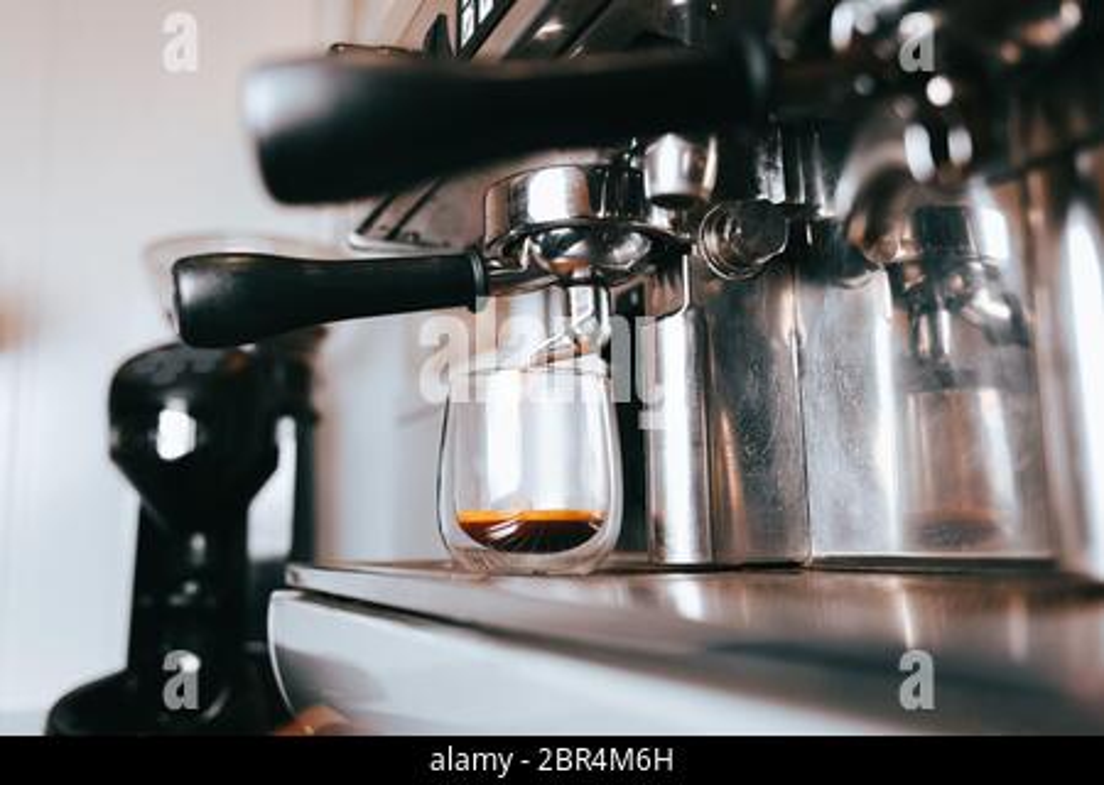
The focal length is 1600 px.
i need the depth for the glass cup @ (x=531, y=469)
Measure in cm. About 60.5 centimeters.
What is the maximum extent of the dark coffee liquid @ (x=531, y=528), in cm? About 5.2 centimeters.
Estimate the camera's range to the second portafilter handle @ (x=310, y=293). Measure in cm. About 55.9 centimeters.
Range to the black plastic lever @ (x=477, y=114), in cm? About 40.2 centimeters.
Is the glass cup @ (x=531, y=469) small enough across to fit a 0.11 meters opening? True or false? True.
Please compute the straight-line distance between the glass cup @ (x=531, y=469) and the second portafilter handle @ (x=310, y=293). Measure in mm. About 110 millimeters.
